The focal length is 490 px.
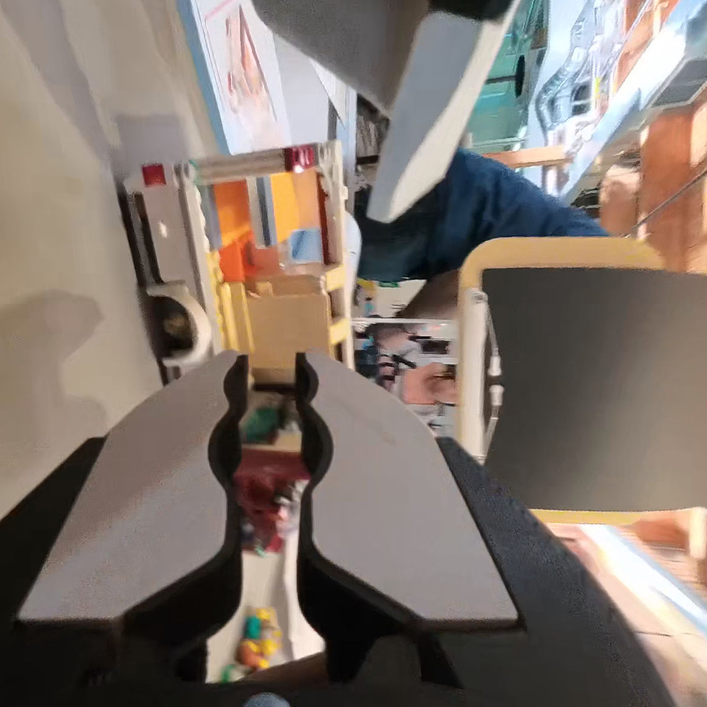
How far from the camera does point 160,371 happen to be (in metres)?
0.187

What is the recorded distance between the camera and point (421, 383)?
2394 mm

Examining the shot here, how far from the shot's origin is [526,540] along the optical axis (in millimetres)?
78

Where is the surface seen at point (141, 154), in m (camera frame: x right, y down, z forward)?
(-0.081, -0.073, 0.176)

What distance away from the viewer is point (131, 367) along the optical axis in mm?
166

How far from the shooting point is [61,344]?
13.2 centimetres

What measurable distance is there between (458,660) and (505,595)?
0.013 m

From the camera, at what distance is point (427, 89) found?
114mm

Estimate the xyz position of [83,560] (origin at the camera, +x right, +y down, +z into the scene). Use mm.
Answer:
(-40, 31, 63)

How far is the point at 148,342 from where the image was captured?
0.178m

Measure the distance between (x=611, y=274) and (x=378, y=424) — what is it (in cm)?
62.5

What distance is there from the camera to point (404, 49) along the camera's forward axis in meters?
0.116

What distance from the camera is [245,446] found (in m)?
0.197

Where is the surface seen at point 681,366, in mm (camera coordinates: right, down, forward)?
(387, 24, 669)
